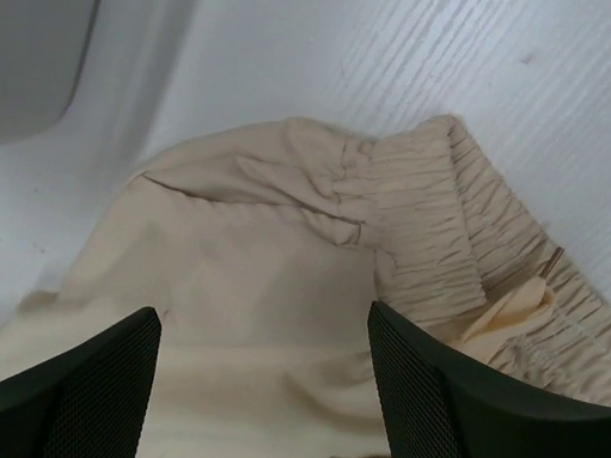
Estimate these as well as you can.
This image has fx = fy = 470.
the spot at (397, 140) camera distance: 21 centimetres
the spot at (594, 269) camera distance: 19 centimetres
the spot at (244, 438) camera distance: 26 centimetres
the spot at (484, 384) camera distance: 8 centimetres
